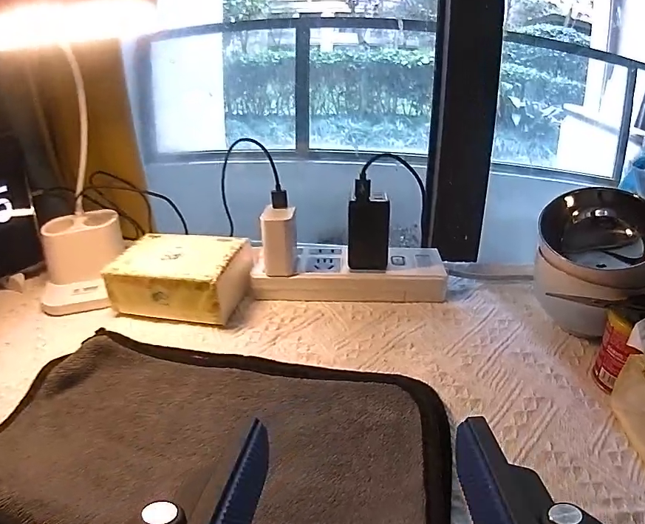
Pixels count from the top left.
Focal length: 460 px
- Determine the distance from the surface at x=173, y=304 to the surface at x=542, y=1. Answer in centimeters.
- 208 cm
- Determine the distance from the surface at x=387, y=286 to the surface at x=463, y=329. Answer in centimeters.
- 8 cm
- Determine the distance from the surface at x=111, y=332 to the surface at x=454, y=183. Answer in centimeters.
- 43 cm
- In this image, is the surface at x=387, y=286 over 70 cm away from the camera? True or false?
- False
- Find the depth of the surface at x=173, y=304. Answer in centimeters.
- 39 cm
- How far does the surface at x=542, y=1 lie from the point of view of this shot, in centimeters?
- 165 cm
